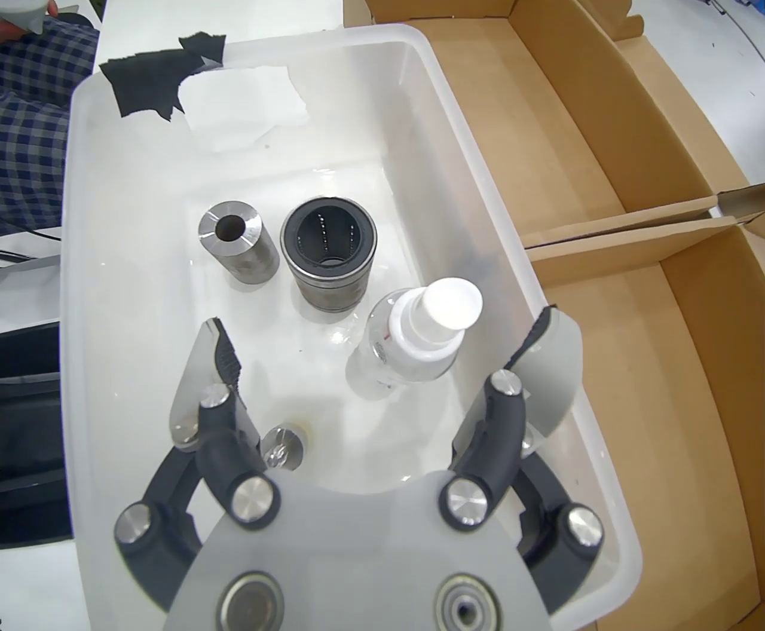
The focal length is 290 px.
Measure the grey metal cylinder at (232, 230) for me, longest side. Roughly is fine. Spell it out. Six centimetres.
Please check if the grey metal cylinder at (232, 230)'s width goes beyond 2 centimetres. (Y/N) Y.
